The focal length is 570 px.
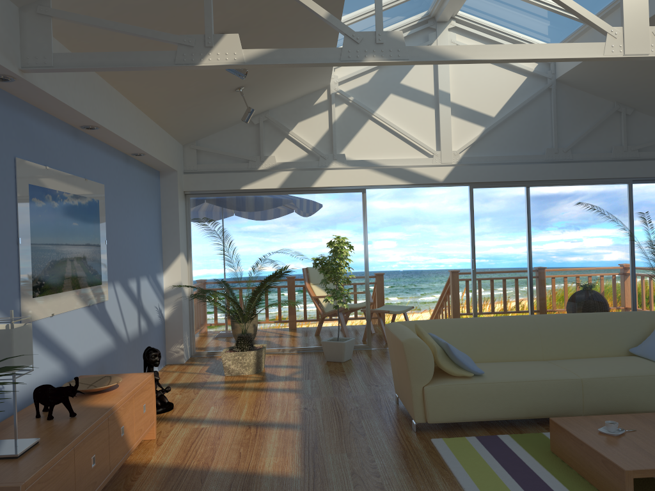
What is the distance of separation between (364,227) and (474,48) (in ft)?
13.4

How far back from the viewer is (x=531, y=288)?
7.03m

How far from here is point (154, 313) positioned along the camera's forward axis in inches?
237

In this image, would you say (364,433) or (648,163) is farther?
(648,163)

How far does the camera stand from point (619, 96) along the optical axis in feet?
22.6

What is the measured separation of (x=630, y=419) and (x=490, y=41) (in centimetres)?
515

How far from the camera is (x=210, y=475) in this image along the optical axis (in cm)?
325

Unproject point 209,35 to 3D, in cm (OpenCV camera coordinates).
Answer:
(-61, -108, 291)

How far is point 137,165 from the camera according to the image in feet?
18.4

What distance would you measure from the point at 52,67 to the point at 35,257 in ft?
3.74

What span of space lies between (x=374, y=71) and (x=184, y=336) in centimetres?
392

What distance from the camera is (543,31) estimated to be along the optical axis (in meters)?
6.63

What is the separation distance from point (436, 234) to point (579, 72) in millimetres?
7122

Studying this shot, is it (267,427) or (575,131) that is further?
(575,131)

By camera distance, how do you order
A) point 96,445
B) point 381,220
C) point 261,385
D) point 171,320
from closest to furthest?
1. point 96,445
2. point 261,385
3. point 171,320
4. point 381,220

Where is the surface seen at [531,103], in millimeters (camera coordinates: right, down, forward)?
(2537, -1765, 7065)

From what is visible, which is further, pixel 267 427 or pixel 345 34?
pixel 267 427

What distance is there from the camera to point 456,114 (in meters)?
7.02

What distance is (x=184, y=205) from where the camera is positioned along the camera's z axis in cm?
680

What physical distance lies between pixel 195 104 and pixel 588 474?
4484mm

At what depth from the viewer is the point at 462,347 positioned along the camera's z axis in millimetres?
4466

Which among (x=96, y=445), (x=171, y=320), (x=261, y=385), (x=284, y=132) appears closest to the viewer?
(x=96, y=445)

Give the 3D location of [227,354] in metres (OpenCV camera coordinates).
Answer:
(-1.01, 1.10, 5.73)
